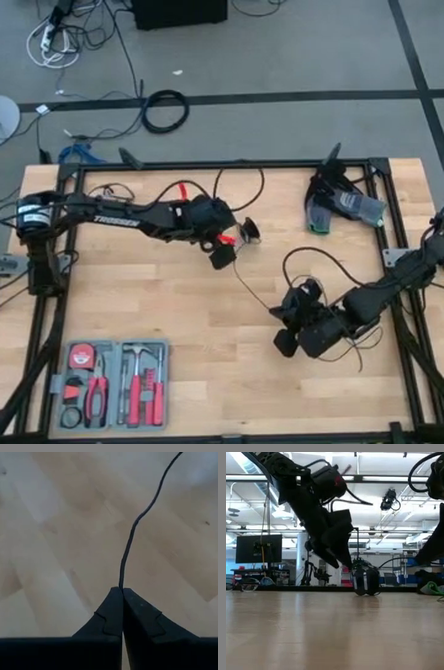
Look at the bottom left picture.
Q1. Range to the spot at pixel column 203, row 475? (Unit: centimetres) Number only.
A1. 23.0

Q2. what is distance of the spot at pixel column 65, row 603 to the camera
(Unit: centimetres) Number only.
A2. 17.5

Q3. camera to the spot at pixel column 127, row 605 distance pls
(Unit: centimetres) Number only.
A3. 8.3

Q4. Estimate depth: the spot at pixel column 23, row 465. (Unit: centimetres) Number only.
A4. 29.3

Q5. I'd like the distance from the camera to the spot at pixel column 53, row 621. (Unit: centimetres) Number only.
A5. 16.9

Q6. What's the camera depth reading for the spot at pixel column 15, row 535? (Unit: centimetres) Number only.
A6. 22.4

Q7. What's the depth of the spot at pixel column 61, row 503 in this frame? (Unit: centimetres) Number only.
A7. 24.0

